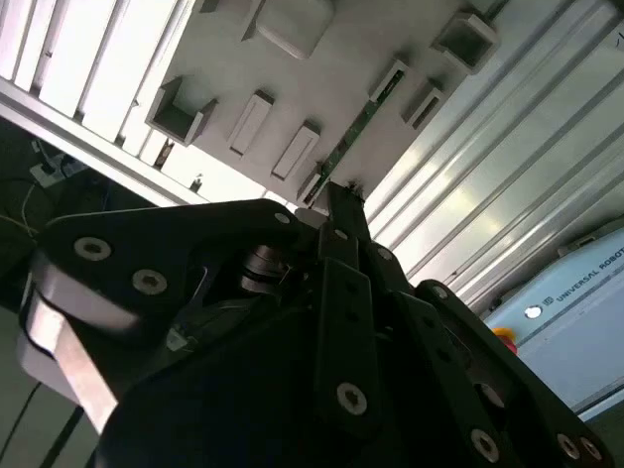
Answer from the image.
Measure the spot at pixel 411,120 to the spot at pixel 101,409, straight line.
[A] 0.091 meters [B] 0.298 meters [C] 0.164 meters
B
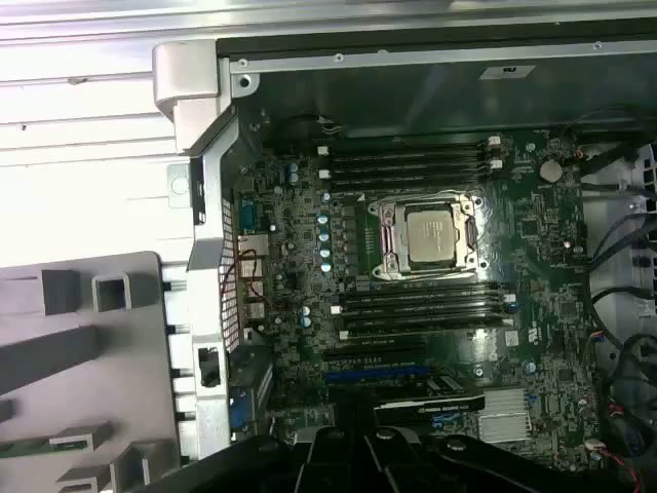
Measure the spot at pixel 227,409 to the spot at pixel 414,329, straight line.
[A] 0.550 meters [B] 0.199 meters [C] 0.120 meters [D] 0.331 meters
B
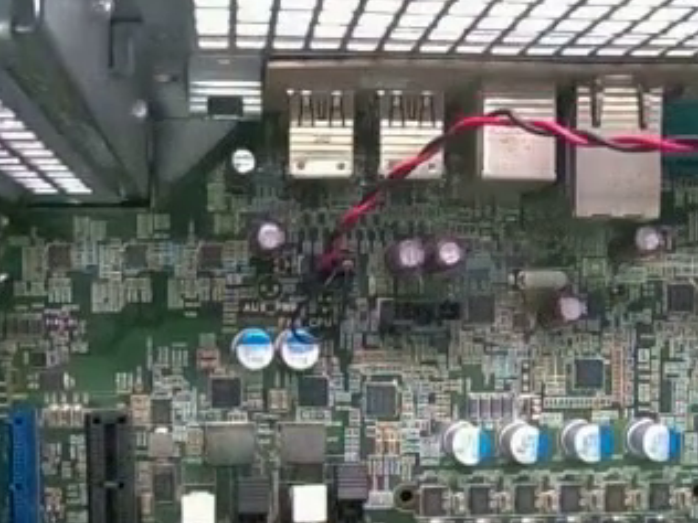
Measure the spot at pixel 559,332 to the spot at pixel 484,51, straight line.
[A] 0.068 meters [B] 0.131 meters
A
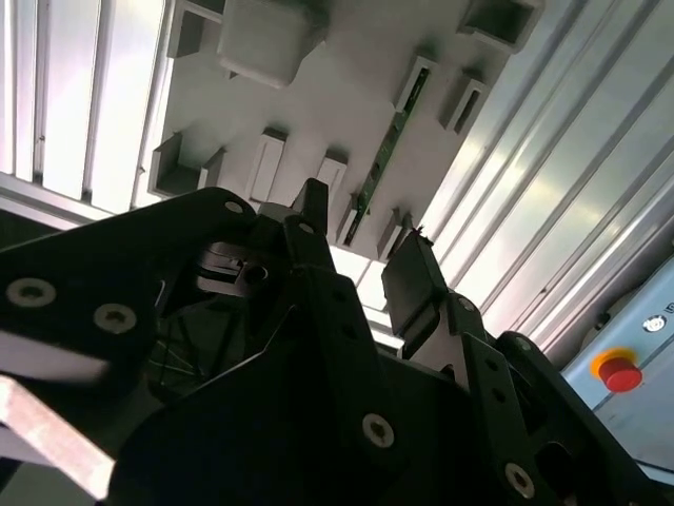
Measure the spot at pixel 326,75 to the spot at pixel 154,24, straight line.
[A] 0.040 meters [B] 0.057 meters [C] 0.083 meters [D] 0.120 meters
D
